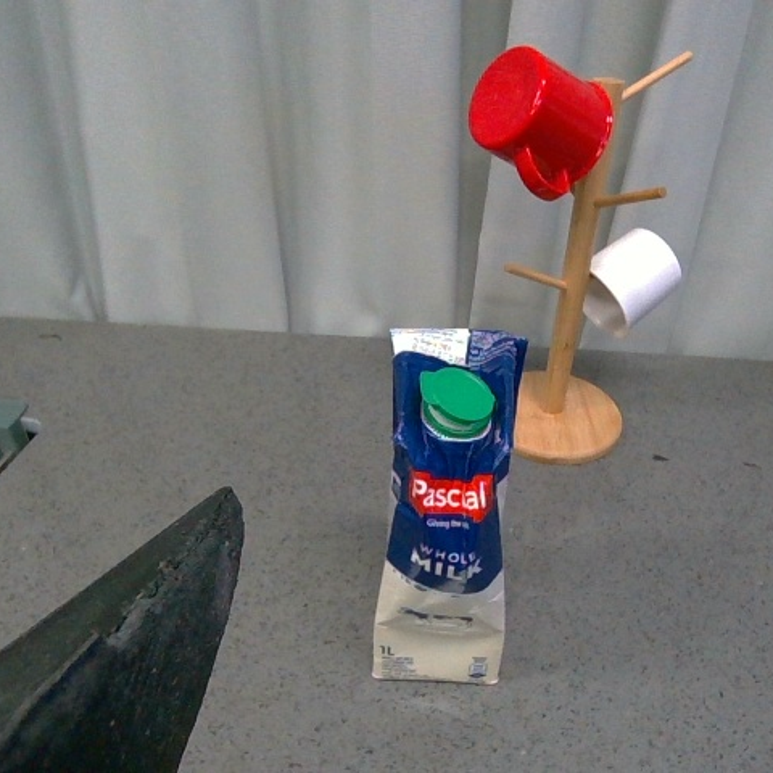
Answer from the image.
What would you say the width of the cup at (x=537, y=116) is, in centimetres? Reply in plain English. My estimate is 9.2 cm.
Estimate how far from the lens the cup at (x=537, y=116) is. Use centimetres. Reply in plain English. 38.8 cm.
